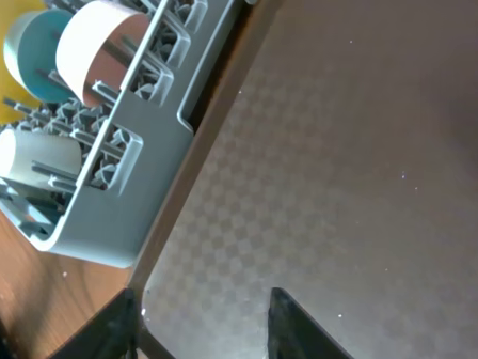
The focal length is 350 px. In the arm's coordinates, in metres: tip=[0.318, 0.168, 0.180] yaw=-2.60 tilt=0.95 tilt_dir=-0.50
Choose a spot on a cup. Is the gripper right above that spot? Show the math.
Cup: pixel (22, 147)
Spot straight below the gripper: (357, 317)
Error right in the image ~ -0.310 m
Error up in the image ~ 0.179 m
Image right, in the arm's axes = (cos(yaw), sin(yaw)) = (cos(-2.60), sin(-2.60)) = (-0.857, -0.516)
Image up, in the arm's axes = (-sin(yaw), cos(yaw)) = (0.516, -0.857)
Move = error right * image right + error up * image up = -0.310 * (-0.857, -0.516) + 0.179 * (0.516, -0.857) = (0.358, 0.007) m
New position = tip + move = (0.318, 0.168) + (0.358, 0.007) = (0.676, 0.175) m
Distance to move = sqrt(0.358**2 + 0.007**2) = 0.358 m
Lined up (within 0.02 m)? 0.358 >= 0.02, so no
